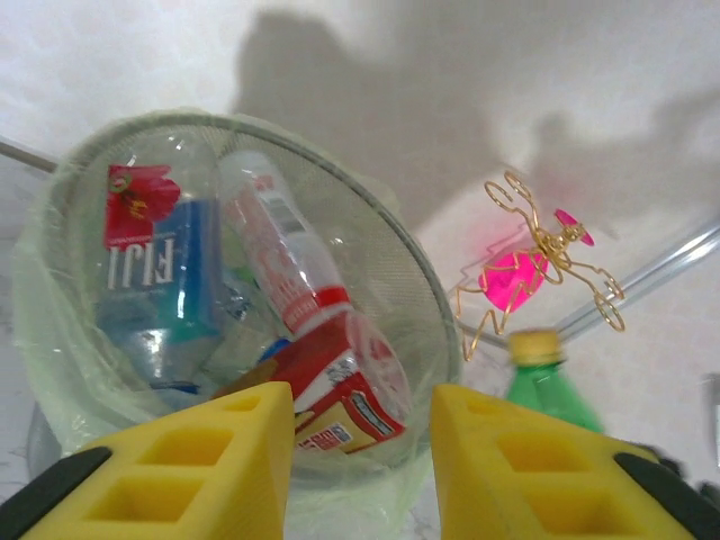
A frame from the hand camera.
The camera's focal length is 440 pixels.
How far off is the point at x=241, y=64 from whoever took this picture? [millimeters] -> 492
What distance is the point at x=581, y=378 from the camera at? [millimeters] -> 898
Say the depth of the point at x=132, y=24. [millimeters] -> 452
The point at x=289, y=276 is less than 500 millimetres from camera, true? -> Yes
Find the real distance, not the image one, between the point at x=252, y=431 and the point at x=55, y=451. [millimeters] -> 408
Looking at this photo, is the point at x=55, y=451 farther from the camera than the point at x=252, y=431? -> Yes
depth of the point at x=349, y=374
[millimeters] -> 190
